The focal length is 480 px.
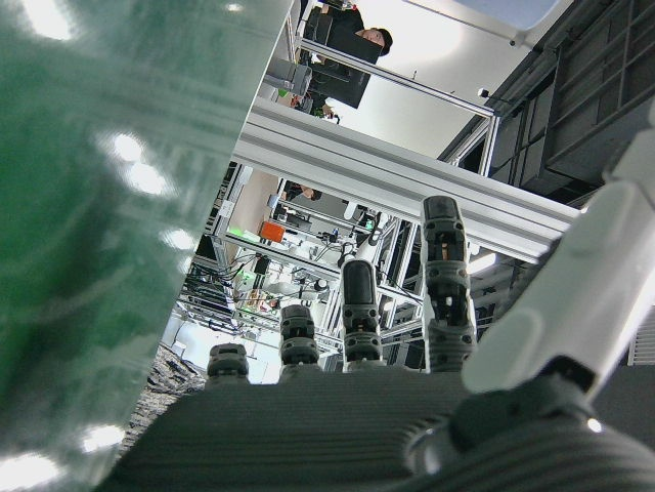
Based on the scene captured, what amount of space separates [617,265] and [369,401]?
4.8 centimetres

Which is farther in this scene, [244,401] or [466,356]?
[466,356]

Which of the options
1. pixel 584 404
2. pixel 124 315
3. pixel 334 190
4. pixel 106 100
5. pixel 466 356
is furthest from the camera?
pixel 334 190

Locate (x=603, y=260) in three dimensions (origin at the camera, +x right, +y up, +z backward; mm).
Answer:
(39, -2, -68)

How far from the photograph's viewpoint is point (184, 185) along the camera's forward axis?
157mm

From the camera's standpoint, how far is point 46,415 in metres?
0.106

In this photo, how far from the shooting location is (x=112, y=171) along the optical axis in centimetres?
9.8

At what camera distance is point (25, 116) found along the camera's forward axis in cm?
6.4

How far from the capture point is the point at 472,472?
6.4cm

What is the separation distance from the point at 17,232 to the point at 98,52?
0.102 feet

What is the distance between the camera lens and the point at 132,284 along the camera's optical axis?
13.7 cm

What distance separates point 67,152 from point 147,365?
142 millimetres

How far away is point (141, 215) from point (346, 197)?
34.5 centimetres

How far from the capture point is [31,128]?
0.066m

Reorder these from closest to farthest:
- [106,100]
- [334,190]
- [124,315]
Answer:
[106,100]
[124,315]
[334,190]

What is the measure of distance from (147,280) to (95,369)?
32mm

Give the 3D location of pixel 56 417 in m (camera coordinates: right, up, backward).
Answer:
(-0.065, -0.040, -0.113)

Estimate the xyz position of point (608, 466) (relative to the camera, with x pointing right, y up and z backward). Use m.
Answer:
(0.036, -0.028, -0.060)

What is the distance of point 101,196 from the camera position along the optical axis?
3.81 inches

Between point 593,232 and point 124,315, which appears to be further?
point 124,315

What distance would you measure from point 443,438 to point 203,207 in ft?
0.508

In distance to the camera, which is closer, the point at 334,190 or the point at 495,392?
the point at 495,392

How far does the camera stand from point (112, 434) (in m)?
0.173
